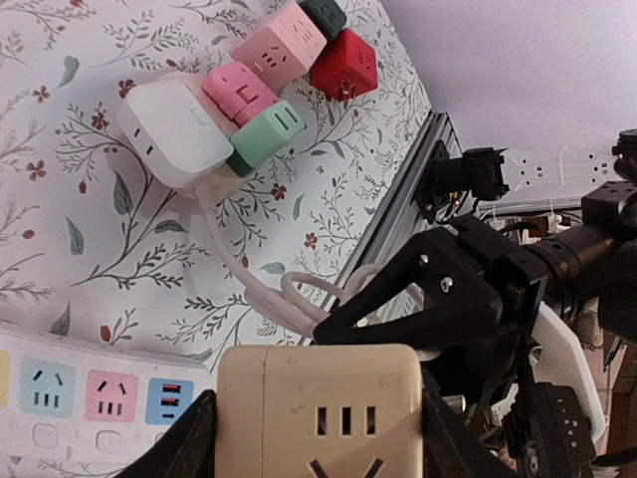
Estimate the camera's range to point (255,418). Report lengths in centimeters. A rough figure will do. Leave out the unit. 8
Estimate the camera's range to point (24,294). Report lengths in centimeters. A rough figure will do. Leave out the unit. 16
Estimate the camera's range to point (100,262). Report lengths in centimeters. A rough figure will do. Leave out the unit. 20
